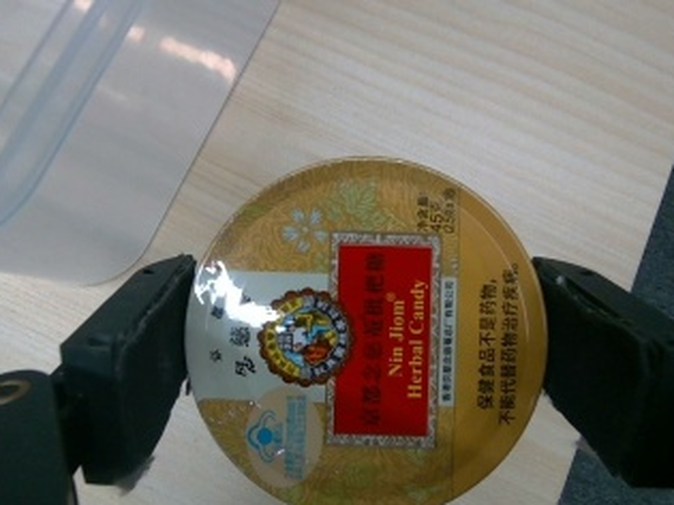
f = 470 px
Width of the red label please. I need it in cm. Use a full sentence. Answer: The red label is approximately 1.2 centimetres in width.
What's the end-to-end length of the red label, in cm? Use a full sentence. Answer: The estimated length of the red label is 3.1 centimetres.
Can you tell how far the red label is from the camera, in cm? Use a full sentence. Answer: In camera coordinates, the red label has a depth of 7.7 centimetres.
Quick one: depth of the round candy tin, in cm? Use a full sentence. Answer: Looking through the camera, the round candy tin is about 7.6 centimetres away.
